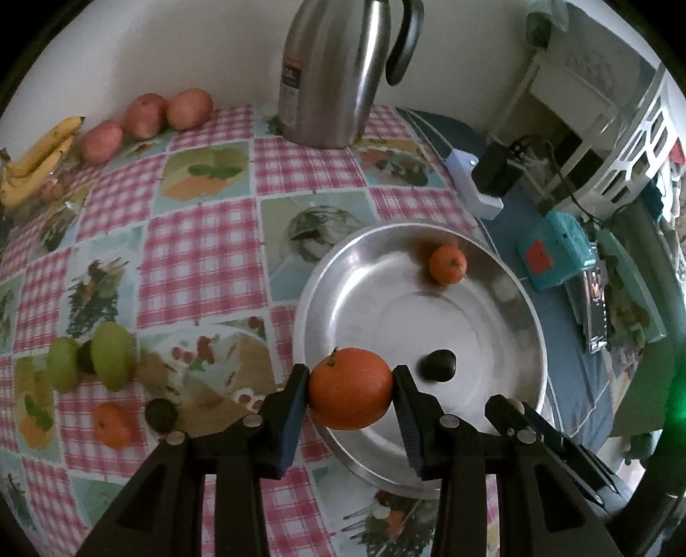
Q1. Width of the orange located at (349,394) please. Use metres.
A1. Somewhere near 0.035 metres.

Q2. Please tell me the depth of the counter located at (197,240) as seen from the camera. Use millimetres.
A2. It's 216 millimetres away.

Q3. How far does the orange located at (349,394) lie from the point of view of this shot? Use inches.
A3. It's about 4.0 inches away.

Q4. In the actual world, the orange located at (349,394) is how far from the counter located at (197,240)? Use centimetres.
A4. Roughly 20.7 centimetres in a straight line.

